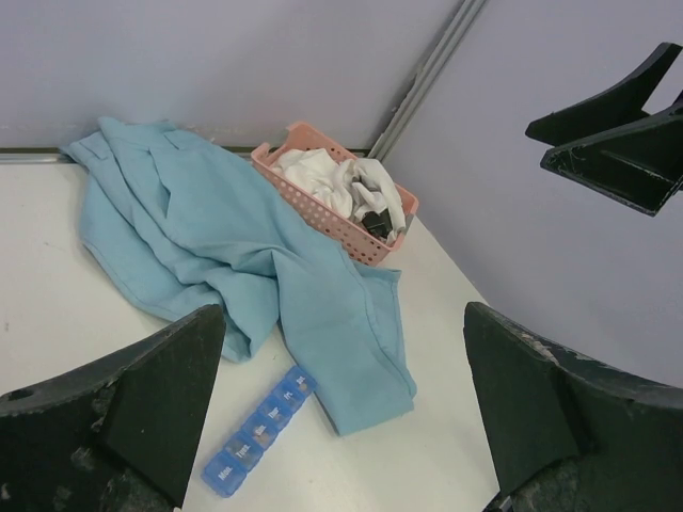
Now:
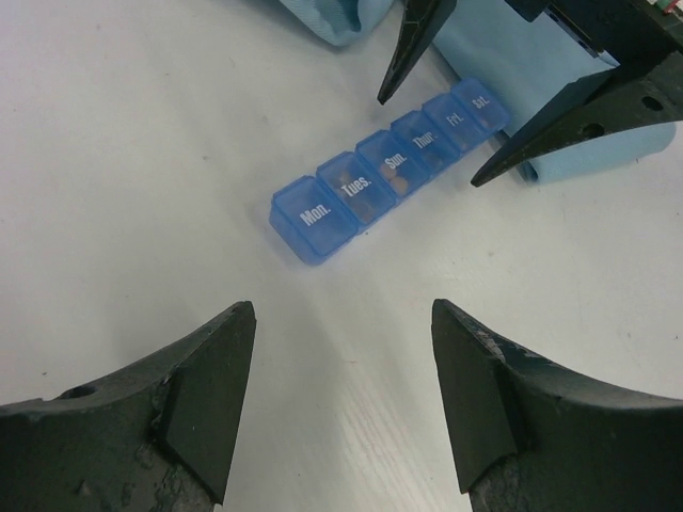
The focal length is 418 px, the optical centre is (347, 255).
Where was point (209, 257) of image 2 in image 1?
hidden
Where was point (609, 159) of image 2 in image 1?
[377, 422]
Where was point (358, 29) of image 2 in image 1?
[249, 355]
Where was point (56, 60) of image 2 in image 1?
hidden
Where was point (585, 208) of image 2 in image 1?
[367, 448]
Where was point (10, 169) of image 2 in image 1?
hidden
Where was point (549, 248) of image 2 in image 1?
[342, 475]
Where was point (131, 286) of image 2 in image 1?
out of view
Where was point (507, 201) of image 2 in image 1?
[322, 448]
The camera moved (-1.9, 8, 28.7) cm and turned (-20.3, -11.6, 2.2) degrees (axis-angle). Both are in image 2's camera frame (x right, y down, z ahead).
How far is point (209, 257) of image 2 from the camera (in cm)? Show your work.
Same point in image 1: hidden, so can't triangulate
Estimated depth ≈ 19.9 cm
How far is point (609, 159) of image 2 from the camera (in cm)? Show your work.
Same point in image 1: (377, 422)
Lens distortion: small
With the camera's turn undone = (377, 422) rotated by (20.3, 11.6, -2.2) degrees = (463, 265)
Disparity in x = 463 − 609 = -146 px
Pixels from centre = 463 − 347 = 116 px
Depth = (focal length × move right − pixels from centre × move ahead) / disparity = (418 × (-1.9) − 116 × 28.7) / (-146) = (-794.2 − 3329.2) / (-146) = -4123.4 / (-146) = 28.2 cm
